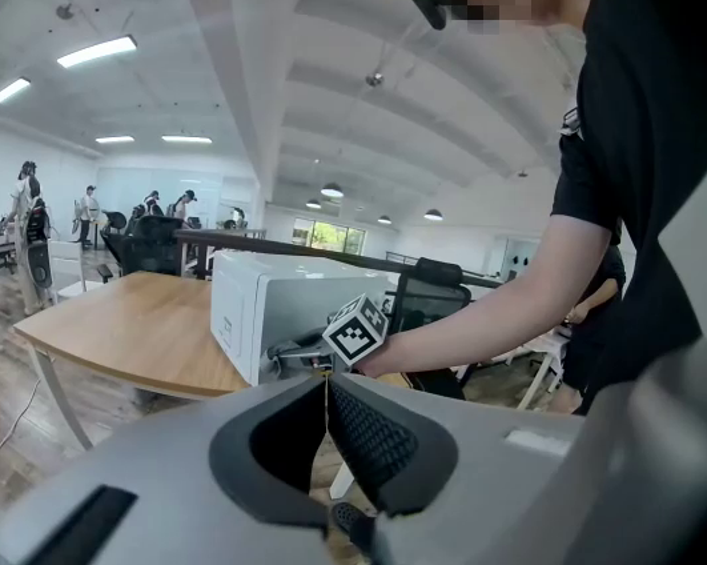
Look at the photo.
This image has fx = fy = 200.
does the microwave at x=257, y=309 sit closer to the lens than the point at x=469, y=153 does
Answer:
yes
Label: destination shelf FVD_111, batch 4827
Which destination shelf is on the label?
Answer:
The destination shelf is FVD_111.
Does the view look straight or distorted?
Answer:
The view is distorted, with the wide, curved look of a fisheye lens.
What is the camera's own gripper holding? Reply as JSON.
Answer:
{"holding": null}
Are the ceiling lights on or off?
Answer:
The ceiling lights are on.
